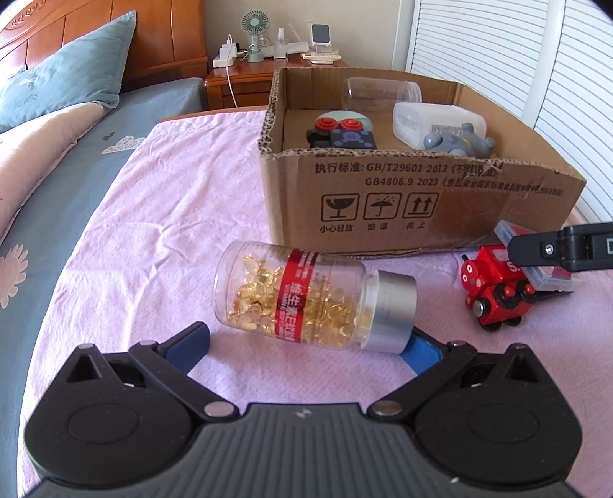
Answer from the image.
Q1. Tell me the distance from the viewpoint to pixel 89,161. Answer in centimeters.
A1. 45 centimeters

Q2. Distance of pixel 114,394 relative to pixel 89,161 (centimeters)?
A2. 62 centimeters

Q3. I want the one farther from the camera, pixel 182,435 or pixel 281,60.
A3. Pixel 281,60

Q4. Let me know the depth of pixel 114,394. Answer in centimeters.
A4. 5 centimeters

